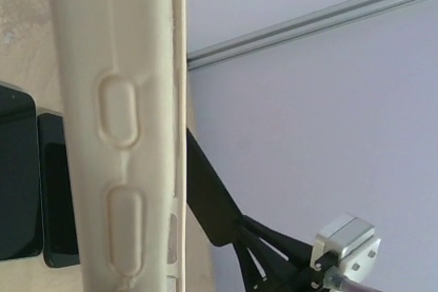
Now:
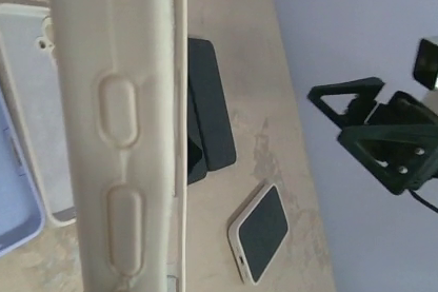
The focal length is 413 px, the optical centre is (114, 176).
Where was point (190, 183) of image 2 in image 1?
[72, 264]
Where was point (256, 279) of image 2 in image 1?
out of view
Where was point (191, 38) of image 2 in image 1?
hidden
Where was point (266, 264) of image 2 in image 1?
out of view
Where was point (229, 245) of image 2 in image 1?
out of view
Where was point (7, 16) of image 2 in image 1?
out of view
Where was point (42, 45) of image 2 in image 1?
out of view
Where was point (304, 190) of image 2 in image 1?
out of view
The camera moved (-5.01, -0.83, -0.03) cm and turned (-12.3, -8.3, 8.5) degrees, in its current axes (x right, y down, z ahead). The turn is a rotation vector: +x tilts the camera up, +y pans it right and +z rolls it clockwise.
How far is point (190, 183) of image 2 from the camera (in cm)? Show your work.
Match in image 1: (72, 264)
Lens distortion: small
Corrected for the turn = (72, 264) rotated by (12.3, 8.3, -8.5) degrees = (139, 175)
Shift in x = 139 - 190 = -51 px
Pixels from centre = 139 - 114 = 25 px
Depth = (focal length · move right - pixels from centre · move ahead) / shift = (413 · (-5.01) - 25 · (-0.03)) / (-51) = (-2069.13 - (-0.75)) / (-51) = -2068.38 / (-51) = 40.6 cm
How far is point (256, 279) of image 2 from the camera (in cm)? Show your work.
Match in image 1: out of view, so can't triangulate
Depth ≈ 46.6 cm
